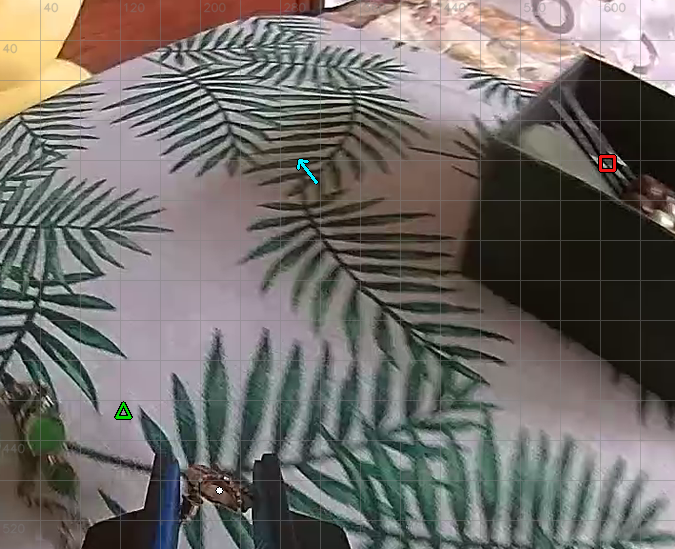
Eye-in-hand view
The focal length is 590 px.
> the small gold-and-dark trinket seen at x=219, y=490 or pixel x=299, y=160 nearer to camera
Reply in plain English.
The small gold-and-dark trinket seen at x=219, y=490, by the look of it.
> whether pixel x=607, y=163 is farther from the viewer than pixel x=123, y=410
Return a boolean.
True
